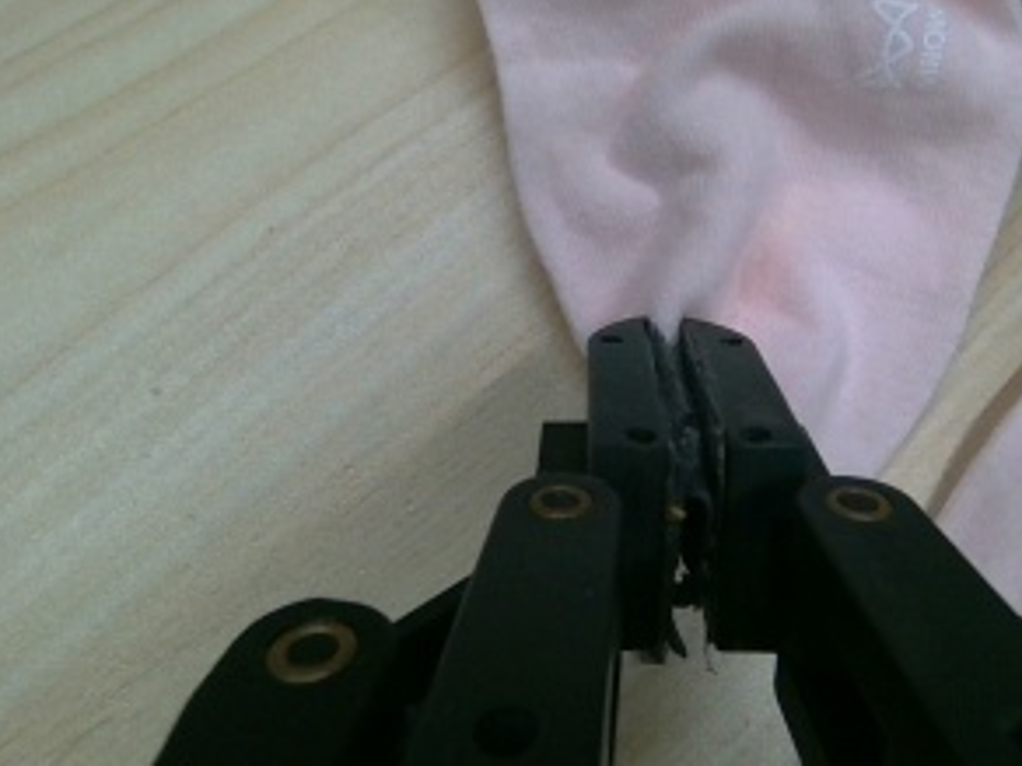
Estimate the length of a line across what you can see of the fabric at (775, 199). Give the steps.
Actual span ≈ 6.9 cm
Endpoints: (523, 199), (1002, 199)
Apparent span = 1002 - 523 = 479 px
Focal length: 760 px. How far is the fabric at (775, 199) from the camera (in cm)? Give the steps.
Depth = focal length × actual span / apparent span = 760 × 6.9 / 479 = 10.9 cm
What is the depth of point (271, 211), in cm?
11.9
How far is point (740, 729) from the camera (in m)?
0.11
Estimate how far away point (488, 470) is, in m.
0.11
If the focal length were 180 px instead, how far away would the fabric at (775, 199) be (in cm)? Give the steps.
Depth = focal length × actual span / apparent span = 180 × 6.9 / 479 = 2.6 cm
